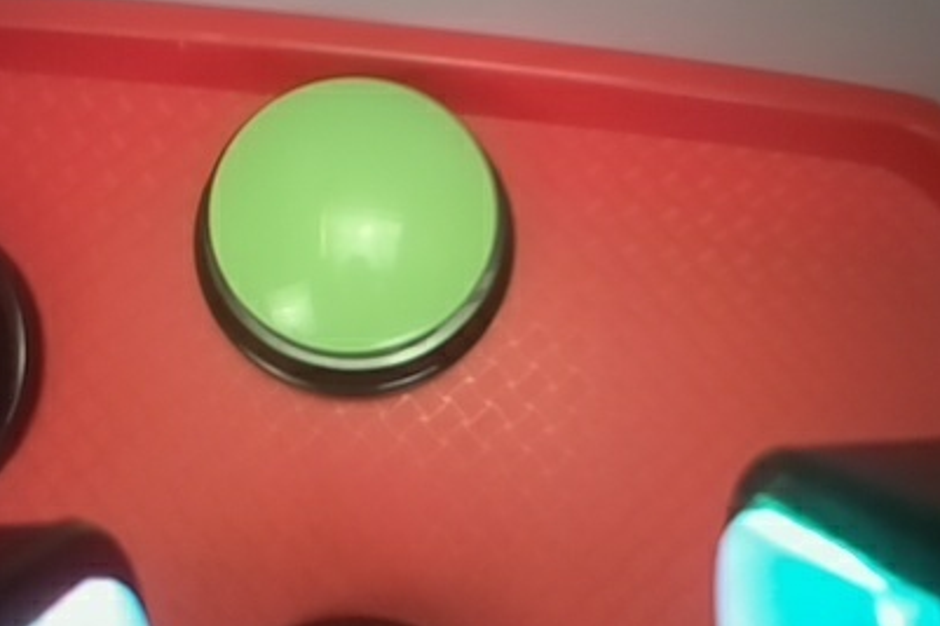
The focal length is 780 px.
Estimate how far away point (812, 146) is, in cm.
24.3
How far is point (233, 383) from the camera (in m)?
0.22
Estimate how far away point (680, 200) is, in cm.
24.0
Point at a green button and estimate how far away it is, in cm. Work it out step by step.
Pixel: (355, 221)
Opposite edges: (225, 288), (483, 159)
Apparent size = √((483 - 225)² + (288 - 159)²) = 288 px
True size ≈ 7.5 cm
Distance = focal length · true size / apparent size = 780 · 7.5 / 288 = 20.3 cm
